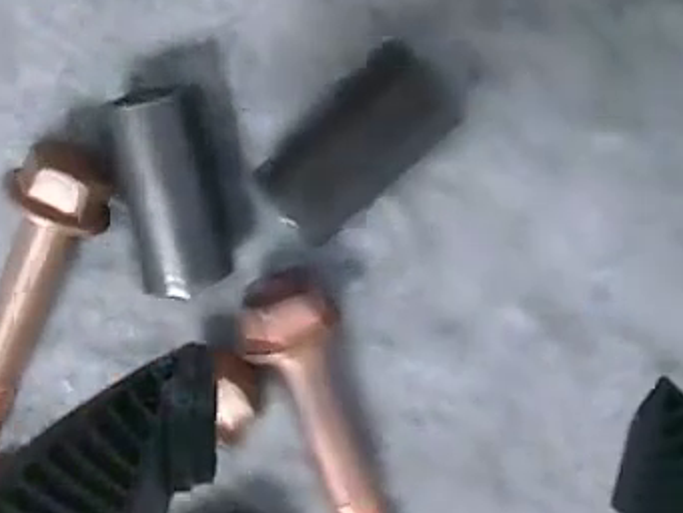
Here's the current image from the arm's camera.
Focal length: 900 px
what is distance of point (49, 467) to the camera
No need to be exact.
10 centimetres.

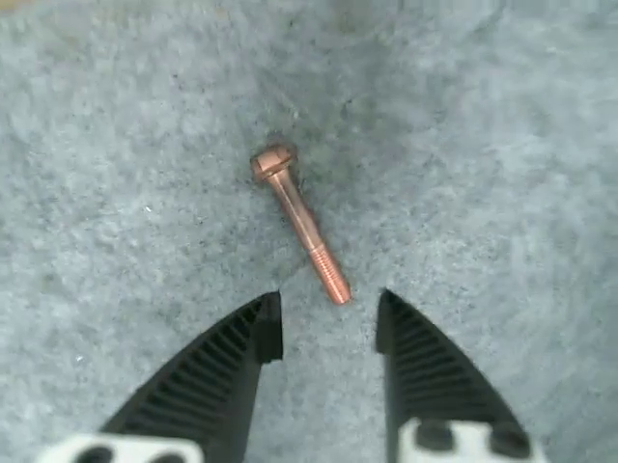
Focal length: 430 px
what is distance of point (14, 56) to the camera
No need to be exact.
17 centimetres.

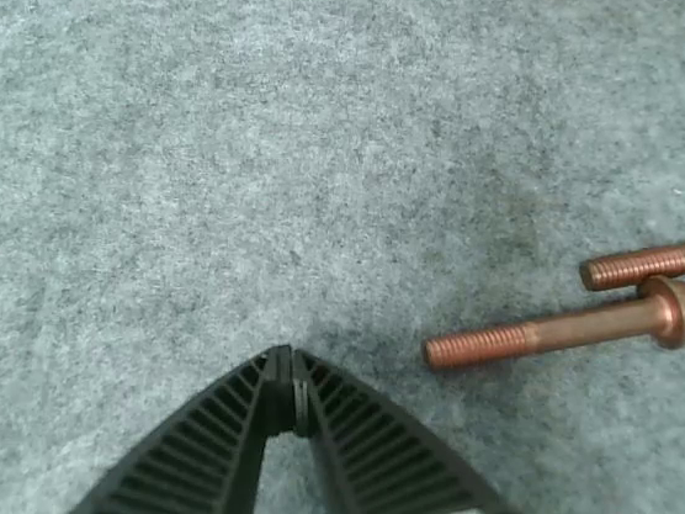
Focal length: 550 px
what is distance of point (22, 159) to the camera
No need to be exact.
17 centimetres.

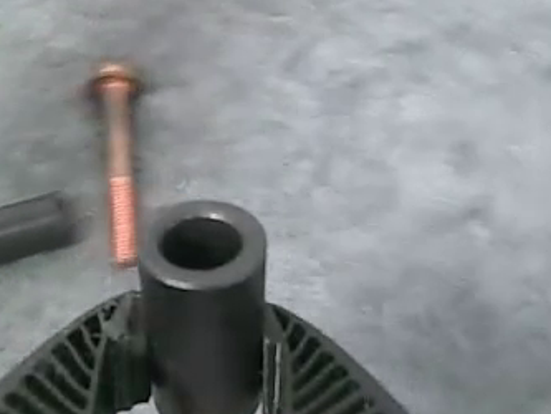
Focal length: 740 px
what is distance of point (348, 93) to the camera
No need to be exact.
27 centimetres.

